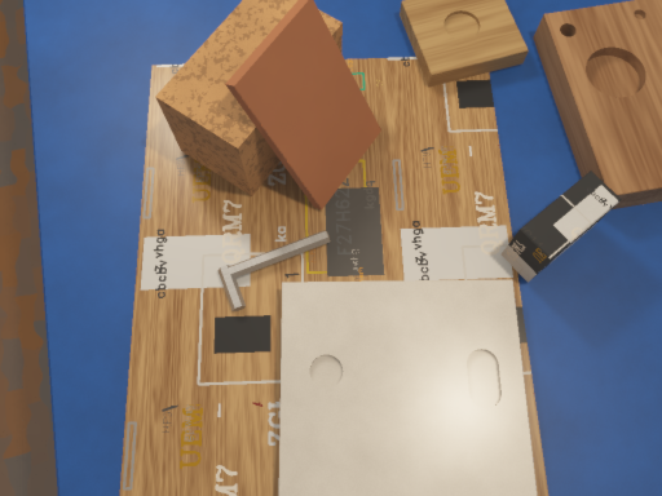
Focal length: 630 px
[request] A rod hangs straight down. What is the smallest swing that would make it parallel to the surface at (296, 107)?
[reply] 30 degrees.
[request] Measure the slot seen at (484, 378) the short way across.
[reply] 2.0 centimeters.
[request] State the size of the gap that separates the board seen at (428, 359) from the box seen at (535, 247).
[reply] 1.3 centimeters.
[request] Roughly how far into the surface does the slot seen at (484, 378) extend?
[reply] 0.4 centimeters.
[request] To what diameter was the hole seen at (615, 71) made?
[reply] 4.3 centimeters.
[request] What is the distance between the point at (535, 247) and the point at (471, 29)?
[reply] 19.4 centimeters.
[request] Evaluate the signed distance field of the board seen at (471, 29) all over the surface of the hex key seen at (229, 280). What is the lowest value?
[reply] 14.2 centimeters.
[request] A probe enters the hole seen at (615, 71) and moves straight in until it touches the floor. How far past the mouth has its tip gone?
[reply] 1.0 centimeters.
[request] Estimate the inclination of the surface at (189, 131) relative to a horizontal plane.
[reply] 90 degrees.
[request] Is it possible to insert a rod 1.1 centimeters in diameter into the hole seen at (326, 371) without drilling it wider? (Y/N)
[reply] Y.
